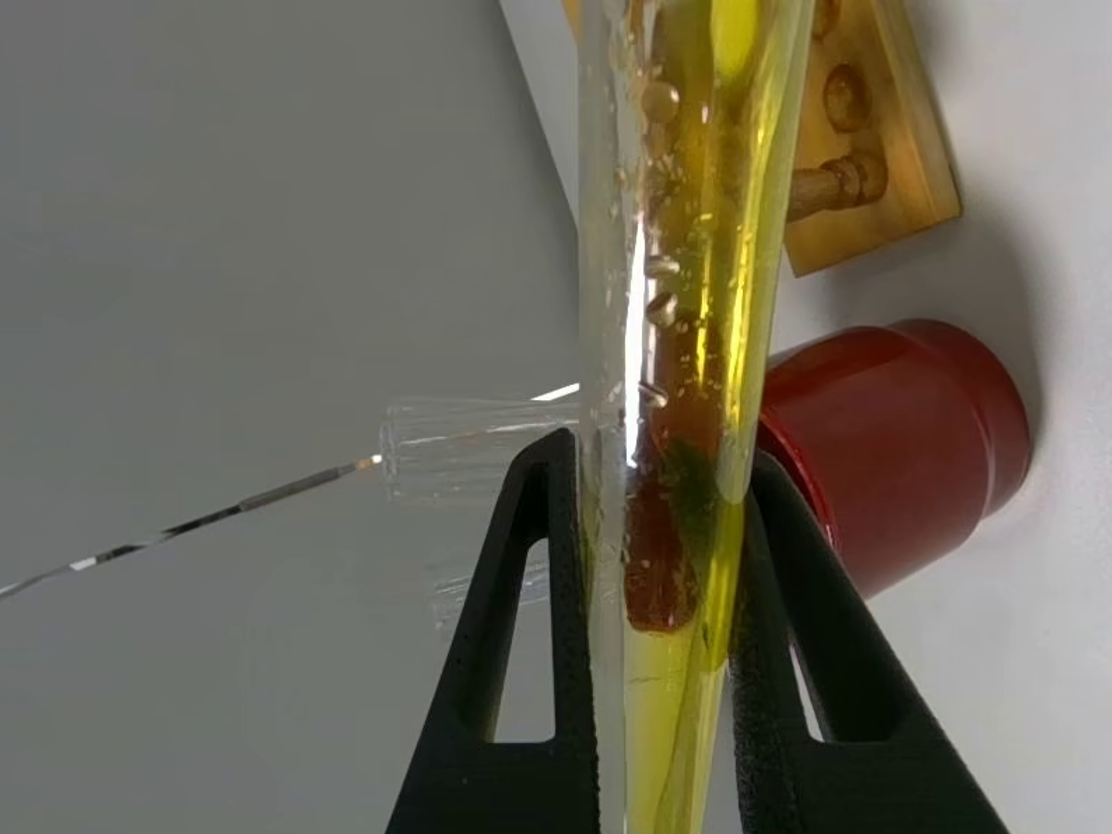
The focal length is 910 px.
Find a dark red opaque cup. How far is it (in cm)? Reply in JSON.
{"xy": [893, 414], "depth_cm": 24.8}
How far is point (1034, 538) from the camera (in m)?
0.286
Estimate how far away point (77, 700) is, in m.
0.357
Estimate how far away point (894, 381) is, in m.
0.255
